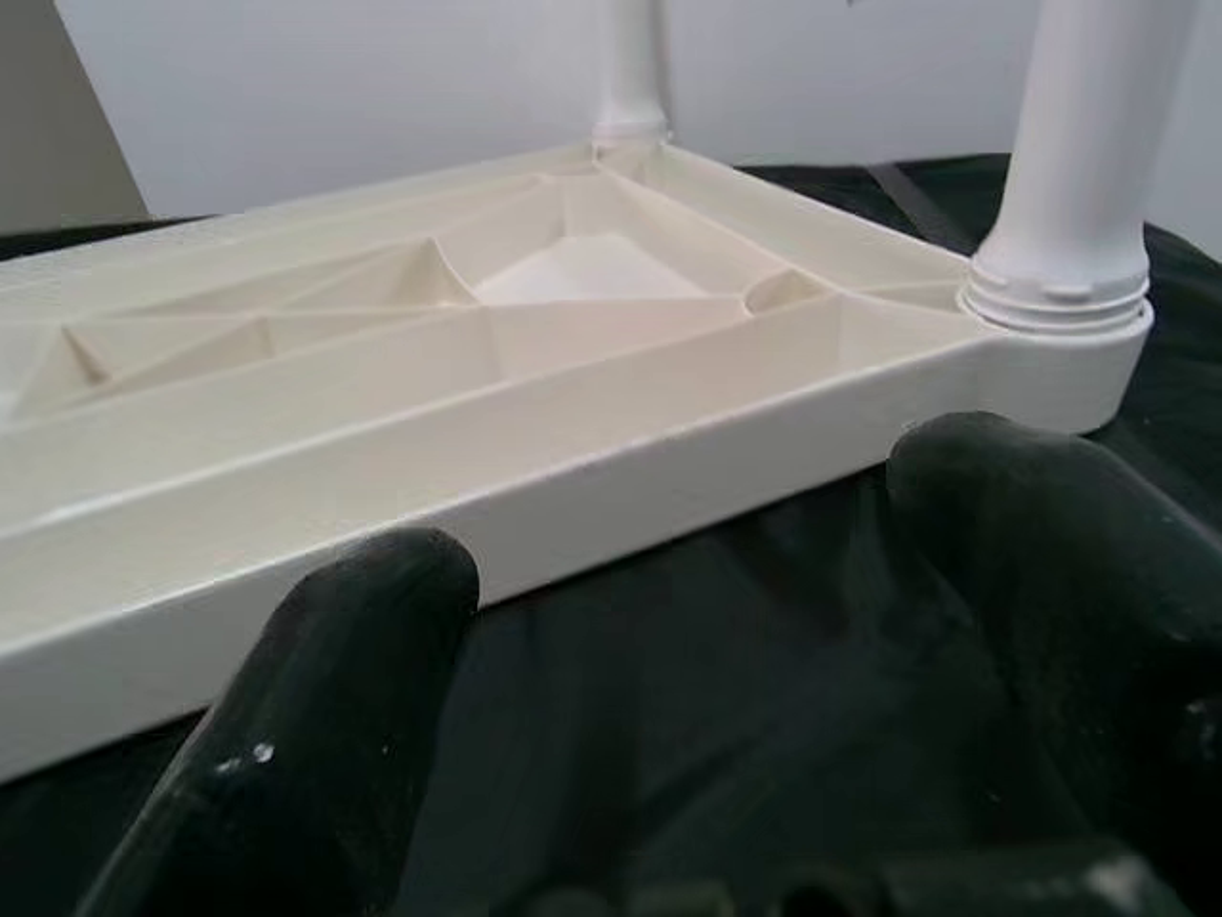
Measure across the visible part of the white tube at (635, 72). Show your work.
Actual span ≈ 3.8 cm
Edges: (602, 72), (661, 72)
Span in the image = 661 - 602 = 59 px
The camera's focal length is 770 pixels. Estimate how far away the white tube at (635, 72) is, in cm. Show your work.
Distance from the camera = focal length × actual span / span in the image = 770 × 3.8 / 59 = 49.6 cm
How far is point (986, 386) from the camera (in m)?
0.21
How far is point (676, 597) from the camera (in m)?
0.19
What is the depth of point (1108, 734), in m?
0.06
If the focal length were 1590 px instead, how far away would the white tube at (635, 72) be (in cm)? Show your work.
Distance from the camera = focal length × actual span / span in the image = 1590 × 3.8 / 59 = 102.4 cm
